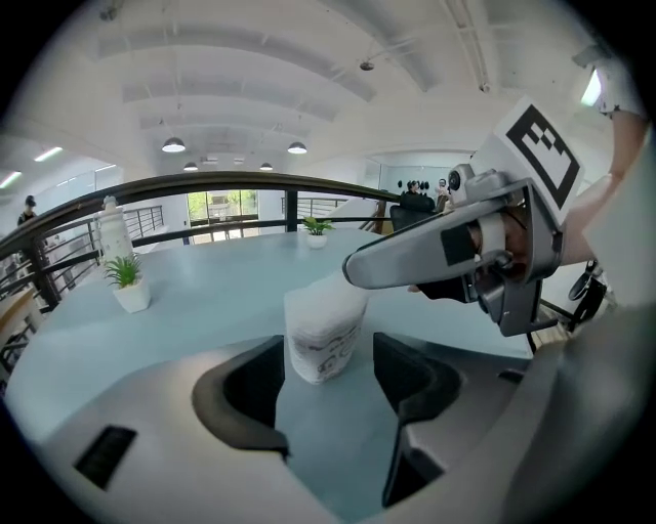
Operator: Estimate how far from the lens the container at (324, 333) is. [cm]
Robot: About 9.4 centimeters
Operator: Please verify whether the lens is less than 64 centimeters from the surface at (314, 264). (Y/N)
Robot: Y
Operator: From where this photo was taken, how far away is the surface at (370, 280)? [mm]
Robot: About 93 millimeters
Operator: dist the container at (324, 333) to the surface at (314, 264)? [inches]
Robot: About 10.8 inches
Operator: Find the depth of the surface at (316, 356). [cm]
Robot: About 9.8 centimeters
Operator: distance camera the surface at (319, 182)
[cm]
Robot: About 78.8 centimeters
